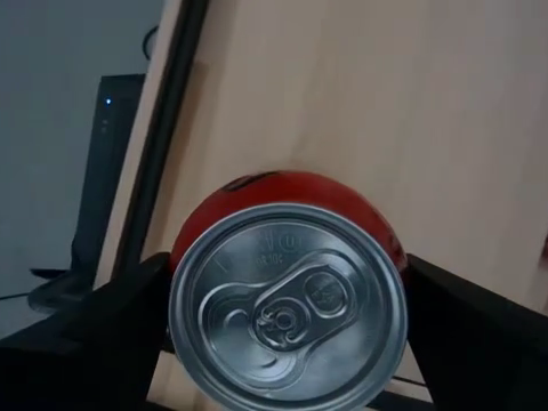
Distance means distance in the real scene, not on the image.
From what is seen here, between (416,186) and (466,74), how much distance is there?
6.6 cm

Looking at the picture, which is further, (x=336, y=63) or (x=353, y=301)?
(x=336, y=63)

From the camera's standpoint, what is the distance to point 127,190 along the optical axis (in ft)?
1.16

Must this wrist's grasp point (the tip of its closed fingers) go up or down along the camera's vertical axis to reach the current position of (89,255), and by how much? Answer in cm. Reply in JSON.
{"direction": "down", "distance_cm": 8.1}

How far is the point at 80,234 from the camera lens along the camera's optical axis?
2.411 feet

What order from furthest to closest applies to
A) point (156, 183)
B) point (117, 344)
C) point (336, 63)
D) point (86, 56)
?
1. point (86, 56)
2. point (156, 183)
3. point (336, 63)
4. point (117, 344)

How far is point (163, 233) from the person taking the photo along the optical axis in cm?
36.1

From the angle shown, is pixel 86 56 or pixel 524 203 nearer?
pixel 524 203

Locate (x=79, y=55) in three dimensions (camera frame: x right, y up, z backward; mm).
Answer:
(-638, 492, -1166)

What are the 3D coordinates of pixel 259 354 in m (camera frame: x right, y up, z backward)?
(-0.003, -0.033, -0.082)

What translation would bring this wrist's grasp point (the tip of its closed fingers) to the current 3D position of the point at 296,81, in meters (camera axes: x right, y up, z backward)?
(0.009, 0.090, -0.100)

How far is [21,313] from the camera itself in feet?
4.06

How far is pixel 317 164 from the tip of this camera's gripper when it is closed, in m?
0.11

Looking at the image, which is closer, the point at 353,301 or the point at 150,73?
the point at 353,301

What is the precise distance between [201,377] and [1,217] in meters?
1.46

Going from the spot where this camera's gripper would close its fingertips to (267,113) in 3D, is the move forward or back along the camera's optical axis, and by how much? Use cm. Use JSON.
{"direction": "forward", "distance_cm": 10.1}

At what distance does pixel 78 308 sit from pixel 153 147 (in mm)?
305

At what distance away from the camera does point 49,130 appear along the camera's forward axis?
1187 mm

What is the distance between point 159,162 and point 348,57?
0.21m

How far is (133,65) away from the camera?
3.852ft

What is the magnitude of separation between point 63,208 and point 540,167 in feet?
4.33

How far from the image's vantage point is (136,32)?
1.16m

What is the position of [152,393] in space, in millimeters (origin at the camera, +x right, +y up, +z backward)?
(-124, -192, -366)

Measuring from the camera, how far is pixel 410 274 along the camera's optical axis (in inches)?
3.75

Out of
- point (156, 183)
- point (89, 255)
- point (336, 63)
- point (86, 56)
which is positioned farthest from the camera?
point (86, 56)

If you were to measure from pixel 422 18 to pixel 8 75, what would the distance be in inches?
55.54

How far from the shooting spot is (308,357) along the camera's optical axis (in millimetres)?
82
